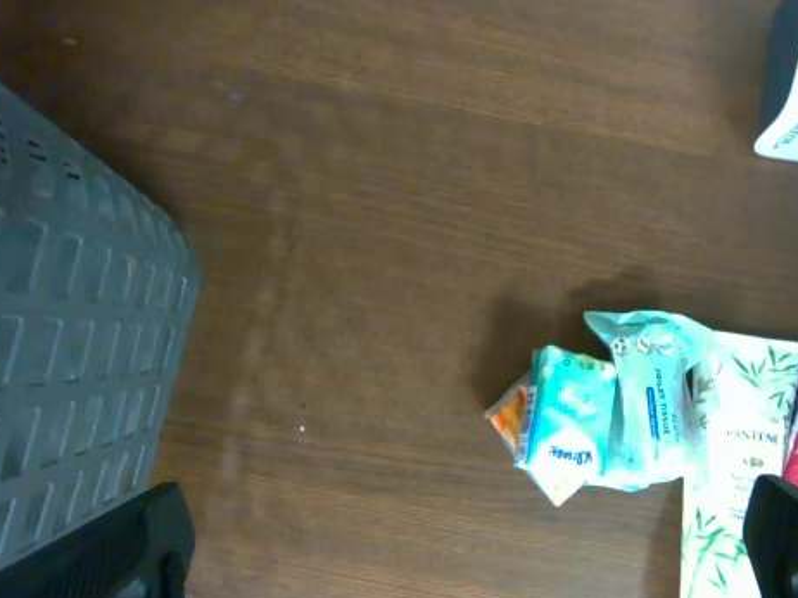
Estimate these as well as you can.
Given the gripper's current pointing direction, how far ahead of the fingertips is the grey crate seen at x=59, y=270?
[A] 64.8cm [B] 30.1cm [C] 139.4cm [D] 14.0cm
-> [D]
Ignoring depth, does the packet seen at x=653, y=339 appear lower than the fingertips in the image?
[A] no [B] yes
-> [A]
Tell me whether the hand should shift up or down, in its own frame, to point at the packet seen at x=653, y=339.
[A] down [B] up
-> [A]
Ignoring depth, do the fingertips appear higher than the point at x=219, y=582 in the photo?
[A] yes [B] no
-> [A]
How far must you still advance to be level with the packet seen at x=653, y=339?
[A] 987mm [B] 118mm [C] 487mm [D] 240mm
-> [D]
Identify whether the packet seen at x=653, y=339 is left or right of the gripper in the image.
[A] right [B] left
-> [A]
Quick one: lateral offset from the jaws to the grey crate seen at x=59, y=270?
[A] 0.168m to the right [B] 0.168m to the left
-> [B]
